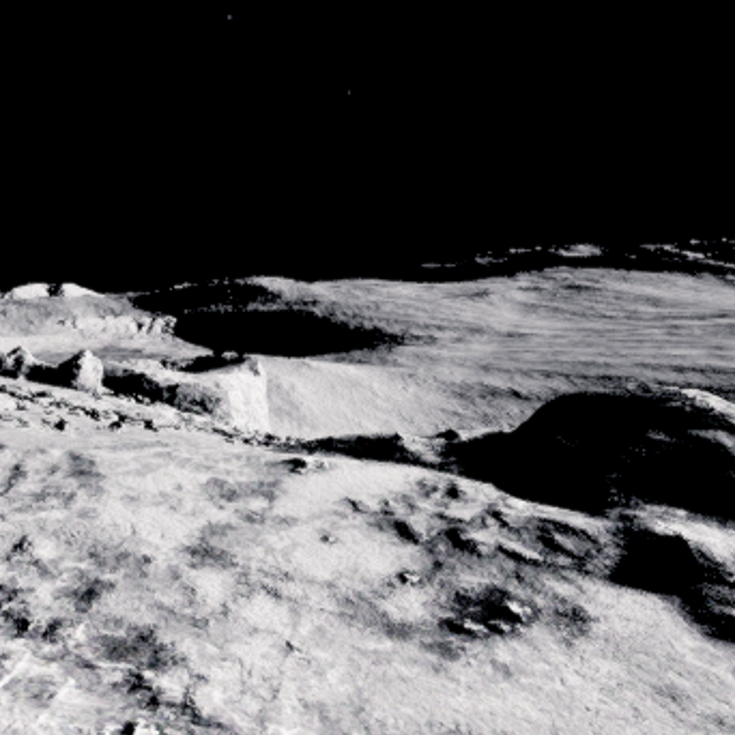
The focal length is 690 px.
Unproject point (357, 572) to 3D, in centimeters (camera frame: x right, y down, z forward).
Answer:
(-13, 215, 725)

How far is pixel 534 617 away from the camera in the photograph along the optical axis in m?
6.80

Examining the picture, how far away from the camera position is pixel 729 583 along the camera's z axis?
7.75m

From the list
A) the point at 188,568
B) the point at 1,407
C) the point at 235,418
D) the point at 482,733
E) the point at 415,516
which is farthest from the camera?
the point at 235,418

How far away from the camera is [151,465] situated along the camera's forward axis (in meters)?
9.81

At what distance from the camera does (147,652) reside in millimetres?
5214

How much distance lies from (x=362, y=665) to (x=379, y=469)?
5527 millimetres

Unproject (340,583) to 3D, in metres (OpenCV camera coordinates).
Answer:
(-0.30, 2.18, 6.98)

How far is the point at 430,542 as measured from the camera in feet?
26.8

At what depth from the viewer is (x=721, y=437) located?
1120cm

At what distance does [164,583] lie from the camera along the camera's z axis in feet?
21.0

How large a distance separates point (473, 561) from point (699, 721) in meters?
2.64

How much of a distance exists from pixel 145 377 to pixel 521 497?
42.5 metres

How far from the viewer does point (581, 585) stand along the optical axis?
763 cm

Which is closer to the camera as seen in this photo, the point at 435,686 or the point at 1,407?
the point at 435,686

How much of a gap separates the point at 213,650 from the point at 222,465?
5089 millimetres

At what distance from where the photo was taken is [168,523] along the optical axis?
25.6 feet

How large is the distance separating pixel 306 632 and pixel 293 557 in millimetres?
1442

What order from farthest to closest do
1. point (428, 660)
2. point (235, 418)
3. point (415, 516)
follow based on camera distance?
1. point (235, 418)
2. point (415, 516)
3. point (428, 660)

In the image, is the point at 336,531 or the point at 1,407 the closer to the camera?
the point at 336,531

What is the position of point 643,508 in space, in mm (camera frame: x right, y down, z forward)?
(3661, 1904, 9591)

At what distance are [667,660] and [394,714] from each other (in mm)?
2846

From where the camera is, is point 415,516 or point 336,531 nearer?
point 336,531
